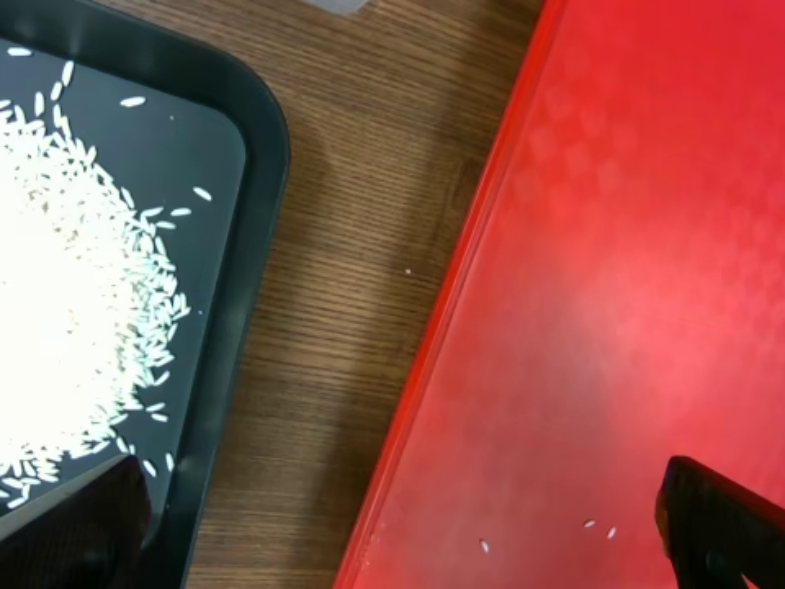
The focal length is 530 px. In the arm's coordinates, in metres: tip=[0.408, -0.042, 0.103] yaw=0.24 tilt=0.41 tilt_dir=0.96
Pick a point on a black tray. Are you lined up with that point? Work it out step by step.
Black tray: at (208, 125)
Spot straight below the gripper: (312, 329)
Offset right in the image: about -0.034 m
Offset up in the image: about 0.072 m
Image right, in the arm's axes = (cos(yaw), sin(yaw)) = (cos(0.24), sin(0.24)) = (0.971, 0.238)
Image up, in the arm's axes = (-sin(yaw), cos(yaw)) = (-0.238, 0.971)
Move = offset right * image right + offset up * image up = -0.034 * (0.971, 0.238) + 0.072 * (-0.238, 0.971) = (-0.050, 0.062) m
New position = tip + move = (0.408, -0.042) + (-0.050, 0.062) = (0.358, 0.020) m
Distance to move = sqrt((-0.050)^2 + 0.062^2) = 0.080 m
Lined up (within 0.02 m)? 0.080 >= 0.02, so no
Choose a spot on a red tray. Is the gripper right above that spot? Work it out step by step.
Red tray: at (681, 313)
Spot straight below the gripper: (312, 329)
Offset right in the image: about 0.175 m
Offset up in the image: about -0.003 m
Image right, in the arm's axes = (cos(yaw), sin(yaw)) = (cos(0.24), sin(0.24)) = (0.971, 0.238)
Image up, in the arm's axes = (-sin(yaw), cos(yaw)) = (-0.238, 0.971)
Move = offset right * image right + offset up * image up = 0.175 * (0.971, 0.238) + (-0.003) * (-0.238, 0.971) = (0.171, 0.039) m
New position = tip + move = (0.408, -0.042) + (0.171, 0.039) = (0.579, -0.003) m
Distance to move = sqrt(0.171^2 + 0.039^2) = 0.175 m
Lined up (within 0.02 m)? 0.175 >= 0.02, so no
